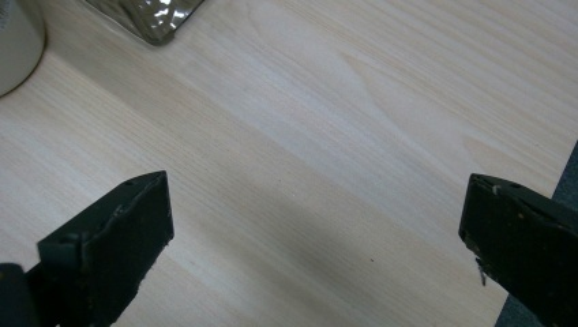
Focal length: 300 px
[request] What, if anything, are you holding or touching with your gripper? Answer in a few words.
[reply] Nothing at all.
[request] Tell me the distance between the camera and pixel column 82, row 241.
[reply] 5.5 cm
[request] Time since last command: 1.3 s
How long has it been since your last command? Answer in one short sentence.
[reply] It has been 1.3 s since the last command.
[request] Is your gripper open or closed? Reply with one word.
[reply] Open
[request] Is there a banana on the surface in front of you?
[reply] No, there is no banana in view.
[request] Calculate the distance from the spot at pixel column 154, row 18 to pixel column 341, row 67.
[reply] 11.4 cm
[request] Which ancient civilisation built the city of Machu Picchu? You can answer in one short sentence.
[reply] The Inca civilisation built Machu Picchu.
